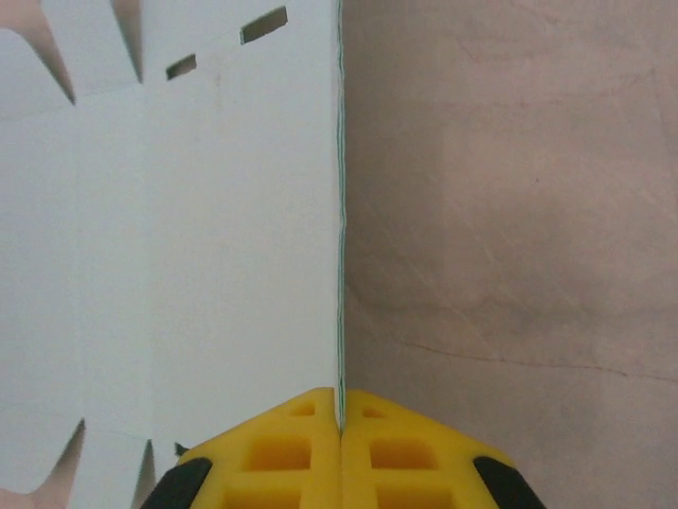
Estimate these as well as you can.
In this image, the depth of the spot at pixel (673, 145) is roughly 10.6 cm.
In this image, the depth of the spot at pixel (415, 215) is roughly 13.2 cm.
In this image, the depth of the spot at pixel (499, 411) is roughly 12.4 cm.
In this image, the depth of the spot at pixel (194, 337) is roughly 15.6 cm.
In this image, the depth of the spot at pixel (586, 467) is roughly 11.6 cm.
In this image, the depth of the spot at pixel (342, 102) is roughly 13.6 cm.
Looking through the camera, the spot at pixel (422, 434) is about 7.1 cm away.
